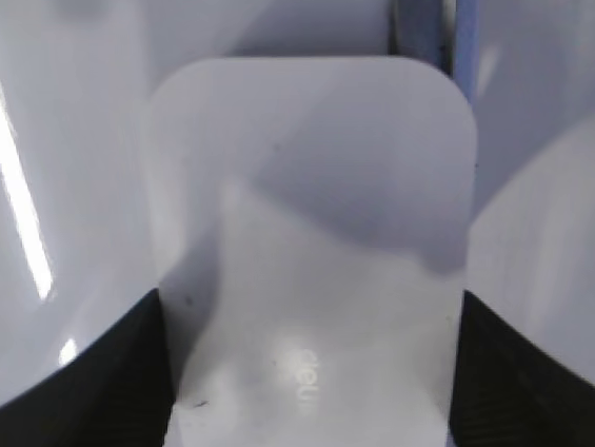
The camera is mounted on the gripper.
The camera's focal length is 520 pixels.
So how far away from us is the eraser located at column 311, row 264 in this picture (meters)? 0.108
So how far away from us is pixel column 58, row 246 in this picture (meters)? 0.153
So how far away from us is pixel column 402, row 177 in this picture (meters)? 0.098
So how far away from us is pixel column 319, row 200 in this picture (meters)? 0.104
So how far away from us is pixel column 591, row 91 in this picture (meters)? 0.125
